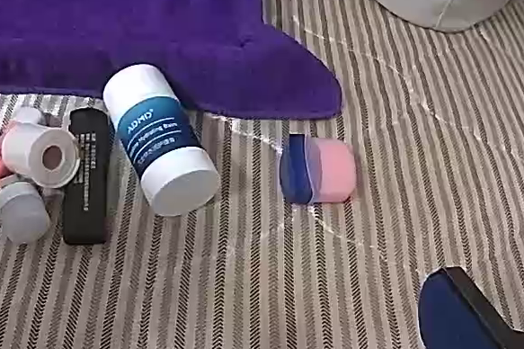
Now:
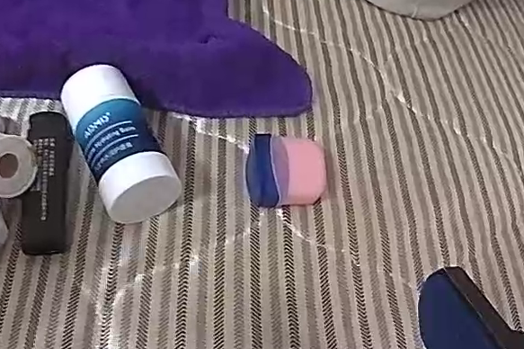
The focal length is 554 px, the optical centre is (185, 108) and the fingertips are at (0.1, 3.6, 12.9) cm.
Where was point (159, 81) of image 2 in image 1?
[194, 83]
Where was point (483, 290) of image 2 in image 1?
[496, 289]
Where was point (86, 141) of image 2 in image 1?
[129, 136]
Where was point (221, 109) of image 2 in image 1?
[255, 111]
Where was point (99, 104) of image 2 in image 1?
[141, 102]
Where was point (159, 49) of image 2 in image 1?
[195, 52]
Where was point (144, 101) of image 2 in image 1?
[182, 100]
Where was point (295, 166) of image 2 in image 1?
[327, 166]
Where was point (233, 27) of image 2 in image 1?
[268, 32]
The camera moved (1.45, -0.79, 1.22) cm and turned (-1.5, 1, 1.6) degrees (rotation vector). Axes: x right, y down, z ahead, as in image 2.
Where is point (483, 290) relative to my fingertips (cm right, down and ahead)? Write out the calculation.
In image 1: (496, 289)
Lens distortion: significant, but it mostly cancels in the depth
Without the rotation = (496, 289) rotated by (1.5, -1, -1.6) degrees = (486, 263)
Disparity in y = 263 - 290 = -27 px
Pixels from centre = 263 - 108 = 155 px
Depth = (focal length × move down - pixels from centre × move ahead) / disparity = (554 × (-0.79) - 155 × 1.22) / (-27) = (-437.66 - 189.1) / (-27) = -626.76 / (-27) = 23.2 cm
Right of the camera ≈ 14.5 cm
Down from the camera ≈ 8.9 cm
From the fingertips = (right, down, depth) - fingertips = (14.5, 8.9, 23.2) - (0.1, 3.6, 12.9) = (14.4, 5.3, 10.3) cm
Between the fingers? no
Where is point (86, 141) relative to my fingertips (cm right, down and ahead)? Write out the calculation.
In image 1: (129, 136)
Lens distortion: small
Without the rotation = (129, 136) rotated by (1.5, -1, -1.6) degrees = (120, 123)
Disparity in x = 120 - 86 = 34 px
Pixels from centre = 120 - 185 = -65 px
Depth = (focal length × move right - pixels from centre × move ahead) / disparity = (554 × 1.45 - (-65) × 1.22) / 34 = (803.3 - (-79.3)) / 34 = 882.6 / 34 = 26.0 cm
Right of the camera = (x - centre x) × depth / focal length = (86 - 185) × 26.0 / 554 = -4.6 cm
Down from the camera = (y - centre y) × depth / focal length = (141 - 108) × 26.0 / 554 = 1.5 cm
From the fingertips = (right, down, depth) - fingertips = (-4.6, 1.5, 26.0) - (0.1, 3.6, 12.9) = (-4.7, -2.1, 13.1) cm
Between the fingers? no
